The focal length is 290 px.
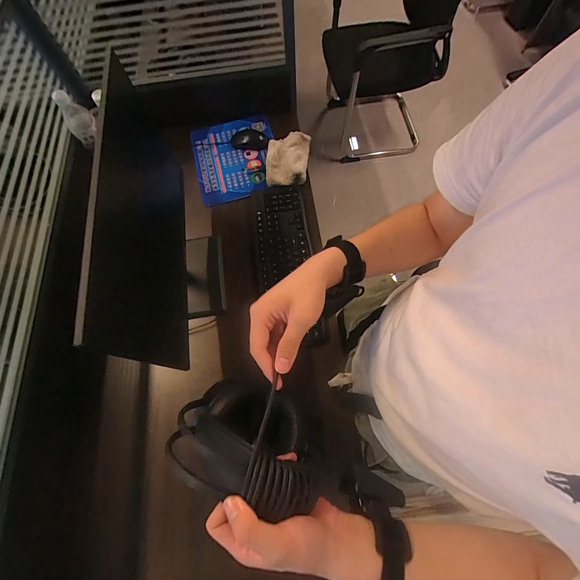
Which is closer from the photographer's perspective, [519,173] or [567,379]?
[567,379]

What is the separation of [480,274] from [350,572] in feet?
0.93

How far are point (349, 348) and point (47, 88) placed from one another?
0.97 metres

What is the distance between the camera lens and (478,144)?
0.28m

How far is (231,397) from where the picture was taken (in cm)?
41.2

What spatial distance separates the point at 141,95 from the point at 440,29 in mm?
1113

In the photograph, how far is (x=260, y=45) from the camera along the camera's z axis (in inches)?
29.67

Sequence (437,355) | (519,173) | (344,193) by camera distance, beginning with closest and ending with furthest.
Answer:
(519,173) < (437,355) < (344,193)

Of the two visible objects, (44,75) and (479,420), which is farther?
(44,75)

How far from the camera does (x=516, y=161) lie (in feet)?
0.75

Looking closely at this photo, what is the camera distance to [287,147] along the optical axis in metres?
0.80

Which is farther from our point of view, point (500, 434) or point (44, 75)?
point (44, 75)

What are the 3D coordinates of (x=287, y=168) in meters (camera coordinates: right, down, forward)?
(-0.006, -0.332, 0.792)

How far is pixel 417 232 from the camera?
0.41 metres

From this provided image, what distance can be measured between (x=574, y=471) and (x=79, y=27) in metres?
1.16

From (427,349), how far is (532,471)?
5.06 inches

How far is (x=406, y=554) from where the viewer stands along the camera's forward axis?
0.28m

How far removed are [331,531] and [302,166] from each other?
0.79 m

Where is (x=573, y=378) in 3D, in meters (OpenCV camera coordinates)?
(0.165, 0.051, 0.168)

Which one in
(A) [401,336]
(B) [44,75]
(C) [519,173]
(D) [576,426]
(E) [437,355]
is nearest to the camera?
(D) [576,426]

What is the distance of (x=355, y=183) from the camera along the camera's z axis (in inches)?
68.10

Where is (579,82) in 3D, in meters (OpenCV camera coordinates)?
(0.193, -0.138, 0.193)

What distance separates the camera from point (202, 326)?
2.242 feet
